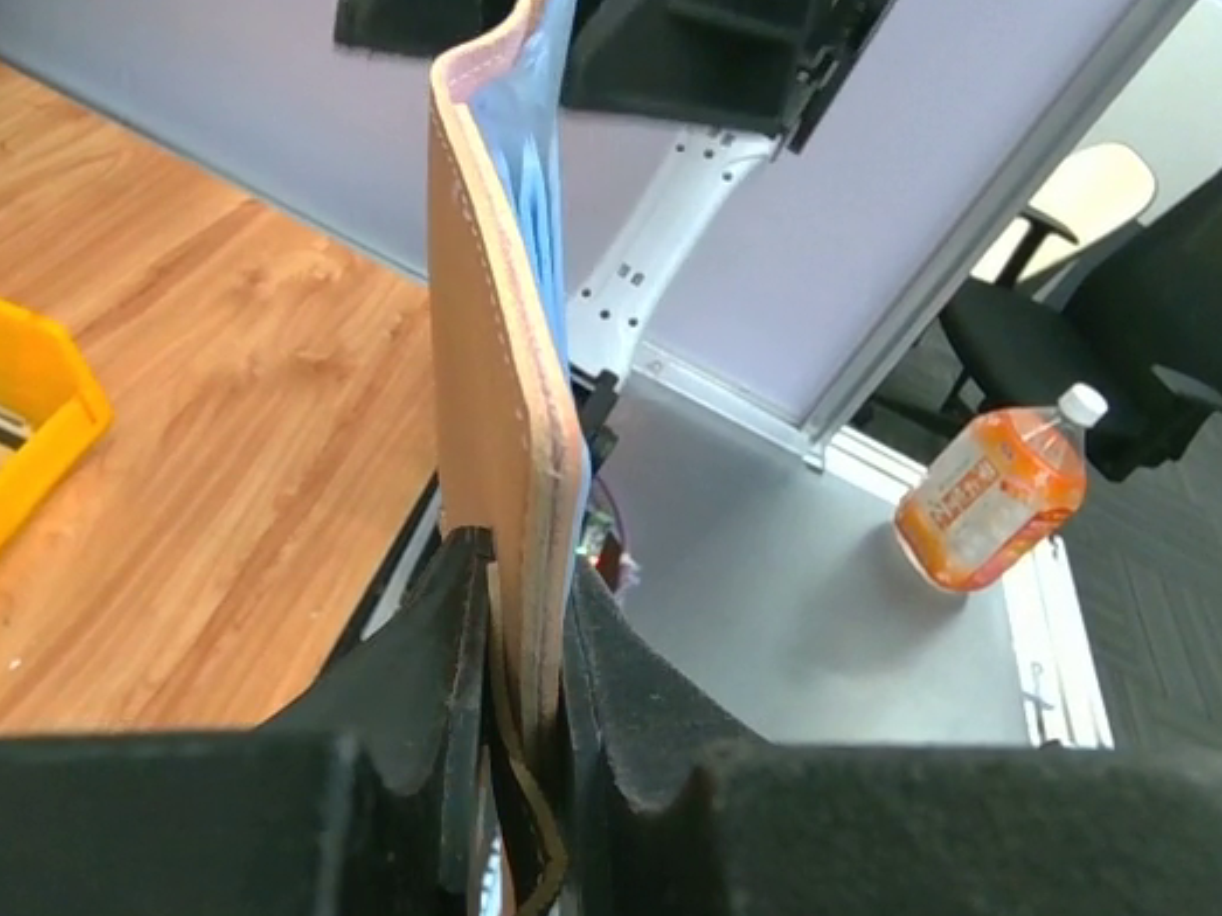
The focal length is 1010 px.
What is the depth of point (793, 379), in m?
0.950
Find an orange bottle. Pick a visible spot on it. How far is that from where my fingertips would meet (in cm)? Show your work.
Where the fingertips would meet: pixel (529, 559), depth ≈ 14.9 cm
Orange bottle: pixel (1001, 491), depth ≈ 80.7 cm
Forward = object depth − fingertip depth = 80.7 − 14.9 = 65.8 cm
Right of the fingertips ≈ 37.5 cm
Down from the fingertips ≈ 2.8 cm
Total distance = √(forward² + right² + down²) = √(65.8² + 37.5² + 2.8²) = 75.8 cm
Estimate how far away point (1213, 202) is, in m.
2.338
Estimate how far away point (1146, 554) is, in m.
2.784
